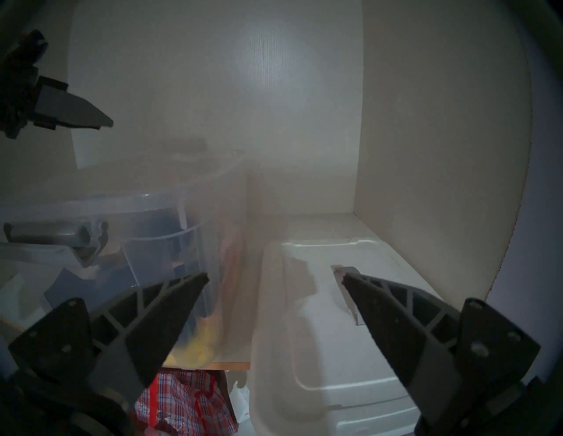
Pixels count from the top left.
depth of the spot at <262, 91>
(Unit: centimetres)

59.5 centimetres

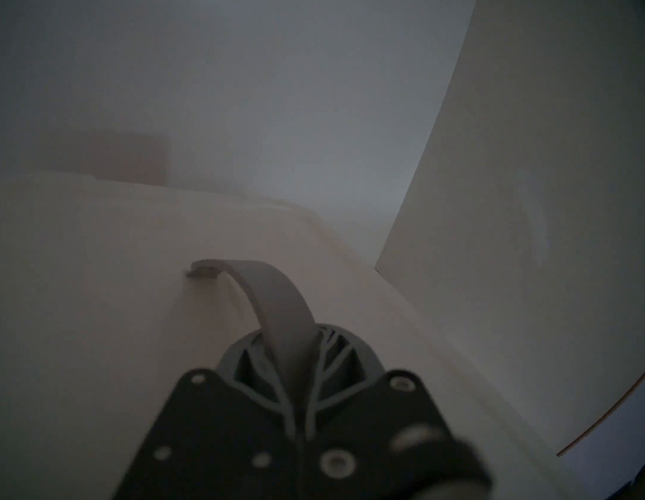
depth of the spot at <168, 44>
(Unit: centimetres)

29.4 centimetres

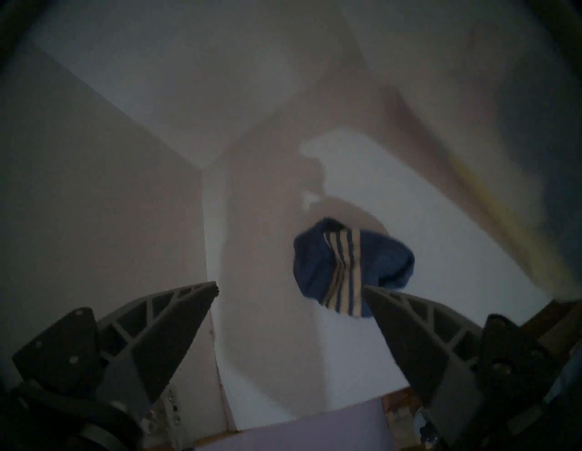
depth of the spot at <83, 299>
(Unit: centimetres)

20.0 centimetres

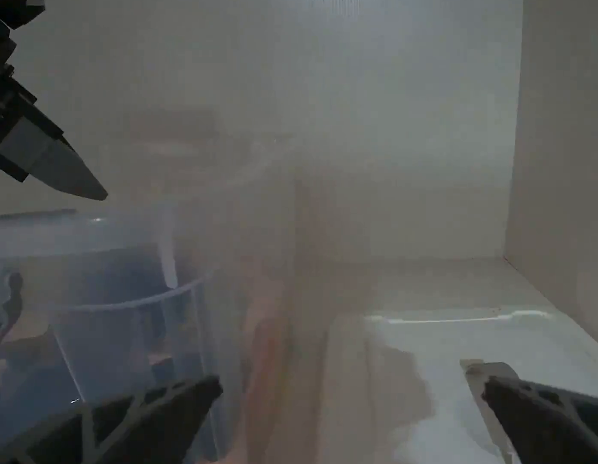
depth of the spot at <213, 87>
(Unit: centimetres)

66.2 centimetres

